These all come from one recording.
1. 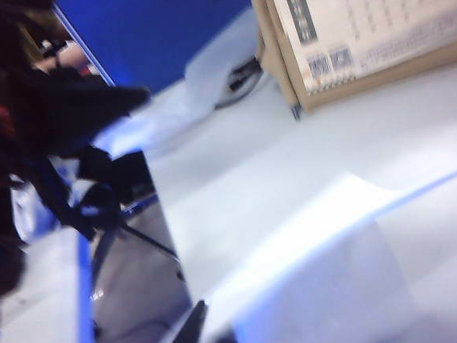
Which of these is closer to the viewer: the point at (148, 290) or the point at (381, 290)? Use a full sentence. In the depth comparison of the point at (148, 290) and the point at (381, 290), the closer one is the point at (381, 290).
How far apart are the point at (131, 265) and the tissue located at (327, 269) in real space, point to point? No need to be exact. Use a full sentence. The tissue located at (327, 269) lies at a distance from the point at (131, 265) of about 1265 millimeters.
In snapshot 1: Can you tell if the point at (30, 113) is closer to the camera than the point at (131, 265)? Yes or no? Yes.
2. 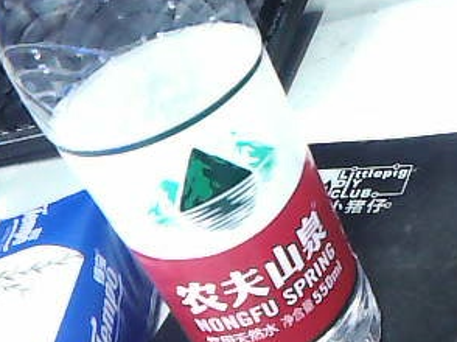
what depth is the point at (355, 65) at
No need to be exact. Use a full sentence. The point at (355, 65) sits 432 millimeters from the camera.
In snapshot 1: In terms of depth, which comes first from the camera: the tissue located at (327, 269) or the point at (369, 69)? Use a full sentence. Comparing the tissue located at (327, 269) with the point at (369, 69), the nearer to the camera is the tissue located at (327, 269).
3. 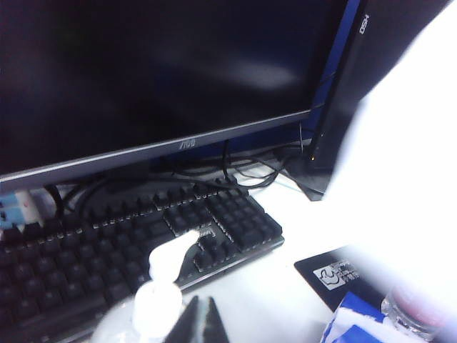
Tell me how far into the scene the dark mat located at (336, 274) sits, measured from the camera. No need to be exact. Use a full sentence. The dark mat located at (336, 274) sits 443 millimeters from the camera.
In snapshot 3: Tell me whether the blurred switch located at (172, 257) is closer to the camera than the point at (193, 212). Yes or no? Yes.
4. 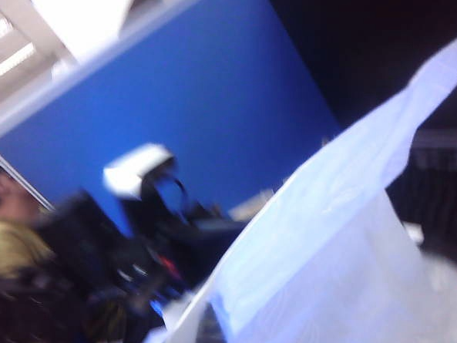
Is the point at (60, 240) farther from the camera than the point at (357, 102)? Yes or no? No.
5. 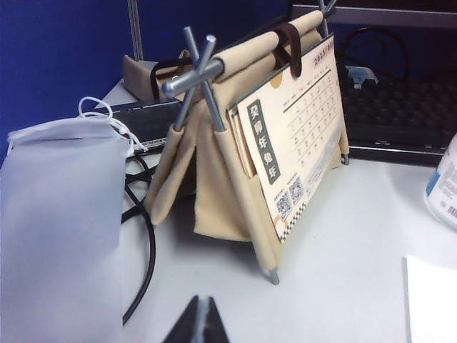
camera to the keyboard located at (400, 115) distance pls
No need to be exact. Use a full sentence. The estimated depth of the keyboard located at (400, 115) from the camera is 386 millimeters.
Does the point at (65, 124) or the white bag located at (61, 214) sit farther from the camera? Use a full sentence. Between the point at (65, 124) and the white bag located at (61, 214), the greater distance from the camera belongs to the point at (65, 124).
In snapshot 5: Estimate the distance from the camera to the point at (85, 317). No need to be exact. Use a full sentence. Along the camera's viewing axis, the point at (85, 317) is 210 millimeters out.
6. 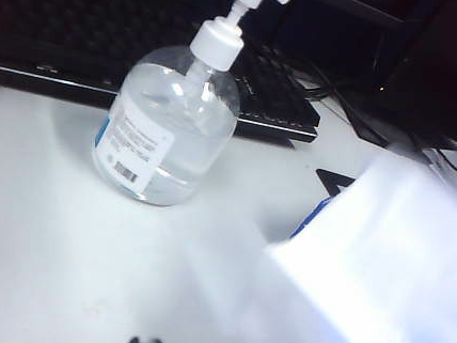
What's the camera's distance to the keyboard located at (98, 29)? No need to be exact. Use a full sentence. In camera coordinates, the keyboard located at (98, 29) has a depth of 417 millimeters.
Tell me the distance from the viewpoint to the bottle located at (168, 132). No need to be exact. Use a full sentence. From where the picture was taken, the bottle located at (168, 132) is about 308 millimeters away.
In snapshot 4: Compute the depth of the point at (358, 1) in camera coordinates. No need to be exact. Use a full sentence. From the look of it, the point at (358, 1) is 335 millimeters from the camera.
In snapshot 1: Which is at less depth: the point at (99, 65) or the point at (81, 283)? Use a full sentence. Of the point at (99, 65) and the point at (81, 283), the shallower in depth is the point at (81, 283).
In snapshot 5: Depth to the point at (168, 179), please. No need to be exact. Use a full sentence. Along the camera's viewing axis, the point at (168, 179) is 226 millimeters out.
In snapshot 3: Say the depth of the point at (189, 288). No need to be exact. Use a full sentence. The camera sees the point at (189, 288) at a depth of 370 millimeters.
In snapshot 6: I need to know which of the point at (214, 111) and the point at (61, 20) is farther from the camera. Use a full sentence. Of the point at (214, 111) and the point at (61, 20), the one with the larger depth is the point at (61, 20).
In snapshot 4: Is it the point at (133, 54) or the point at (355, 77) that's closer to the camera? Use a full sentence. Of the point at (133, 54) and the point at (355, 77), the shallower in depth is the point at (355, 77).
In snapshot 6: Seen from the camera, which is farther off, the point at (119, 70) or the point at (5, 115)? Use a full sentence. Of the pair the point at (119, 70) and the point at (5, 115), the one farther out is the point at (119, 70).
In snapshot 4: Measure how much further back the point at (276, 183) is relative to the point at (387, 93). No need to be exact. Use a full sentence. From the viewpoint, the point at (276, 183) is farther than the point at (387, 93) by approximately 342 millimeters.
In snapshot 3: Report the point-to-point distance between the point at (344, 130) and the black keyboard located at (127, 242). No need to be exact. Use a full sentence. The vector from the point at (344, 130) to the black keyboard located at (127, 242) has a length of 428 millimeters.
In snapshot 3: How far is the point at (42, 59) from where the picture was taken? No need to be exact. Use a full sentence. The camera depth at the point at (42, 59) is 236 millimeters.
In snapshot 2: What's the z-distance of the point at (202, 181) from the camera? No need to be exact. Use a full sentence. The point at (202, 181) is at a depth of 182 millimeters.
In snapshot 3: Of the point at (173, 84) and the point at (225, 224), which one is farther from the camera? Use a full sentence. Between the point at (225, 224) and the point at (173, 84), the greater distance from the camera belongs to the point at (225, 224).
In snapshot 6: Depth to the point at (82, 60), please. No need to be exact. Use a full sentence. From the look of it, the point at (82, 60) is 375 millimeters from the camera.
